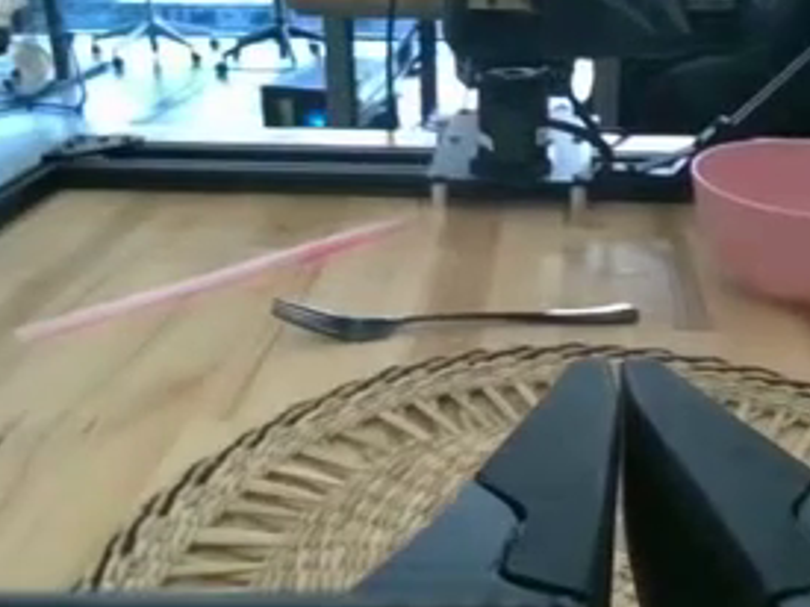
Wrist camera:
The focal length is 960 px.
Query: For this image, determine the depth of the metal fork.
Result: About 541 mm.
